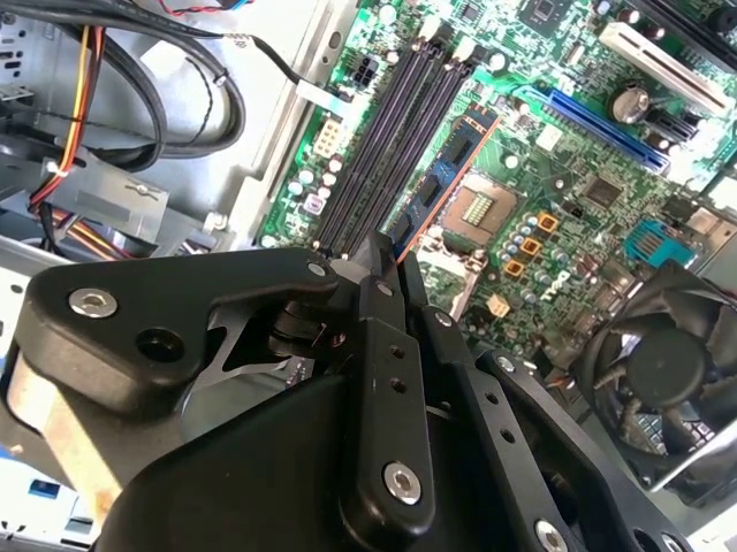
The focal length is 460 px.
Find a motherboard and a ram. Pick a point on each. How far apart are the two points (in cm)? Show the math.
Motherboard: pixel (541, 150), depth: about 27.8 cm
Ram: pixel (443, 171), depth: about 14.6 cm
Offset in the image plane: about 9.3 cm
Depth offset = 27.8 - 14.6 = 13.2 cm
Total distance = sqrt(offset in the image plane^2 + depth offset^2) = sqrt(9.3^2 + 13.2^2) = 16.1 cm
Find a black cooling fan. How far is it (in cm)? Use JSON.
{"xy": [662, 367], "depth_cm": 23.9}
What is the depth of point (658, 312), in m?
0.258
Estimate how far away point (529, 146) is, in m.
0.277
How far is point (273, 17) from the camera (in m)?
0.251
